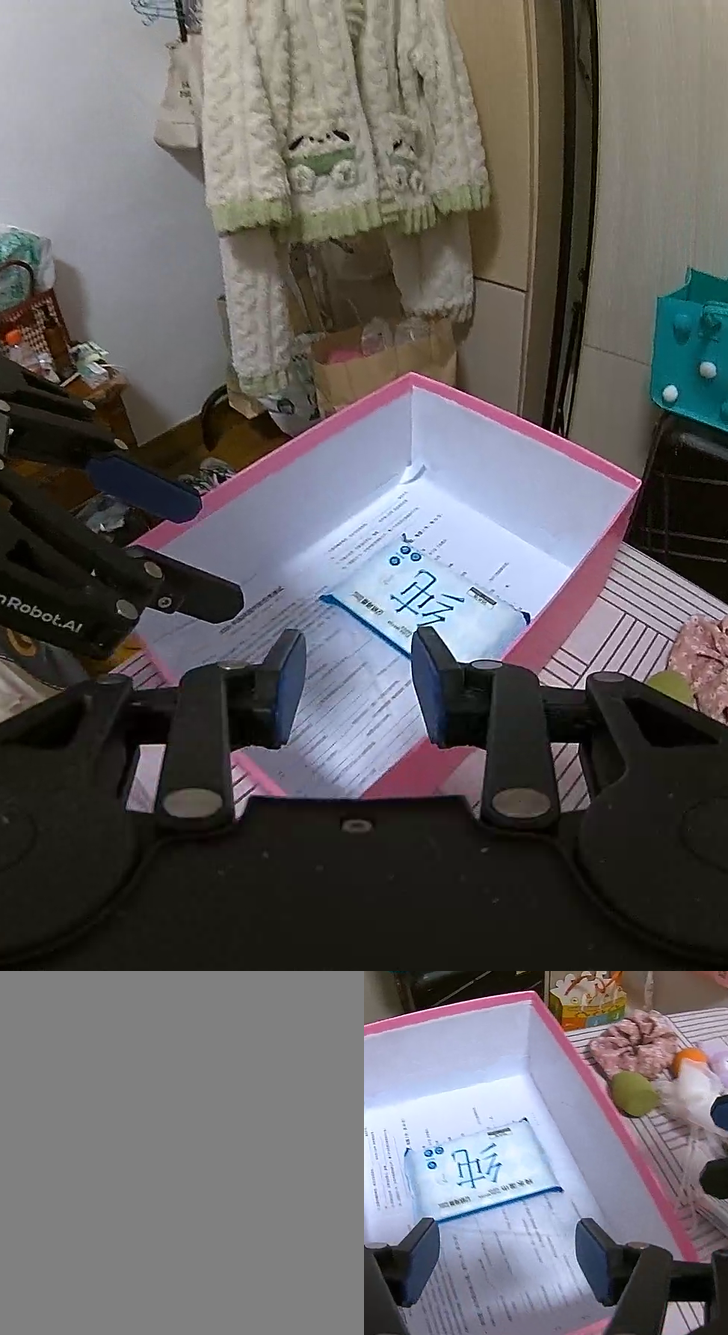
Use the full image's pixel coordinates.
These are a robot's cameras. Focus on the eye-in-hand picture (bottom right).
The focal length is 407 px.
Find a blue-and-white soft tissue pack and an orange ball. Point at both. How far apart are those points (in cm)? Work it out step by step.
Blue-and-white soft tissue pack: at (480, 1175), depth ≈ 35.0 cm
Orange ball: at (687, 1060), depth ≈ 37.7 cm
Offset in the image plane ≈ 23.3 cm
Depth offset = 37.7 - 35.0 = 2.7 cm
Total distance = sqrt(offset in the image plane^2 + depth offset^2) = sqrt(23.3^2 + 2.7^2) = 23.5 cm
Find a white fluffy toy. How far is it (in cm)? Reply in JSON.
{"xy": [690, 1093], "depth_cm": 36.1}
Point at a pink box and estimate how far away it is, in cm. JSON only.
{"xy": [614, 1123], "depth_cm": 27.6}
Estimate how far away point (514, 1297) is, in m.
0.298
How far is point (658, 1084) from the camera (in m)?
0.407
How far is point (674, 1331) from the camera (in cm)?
27.6
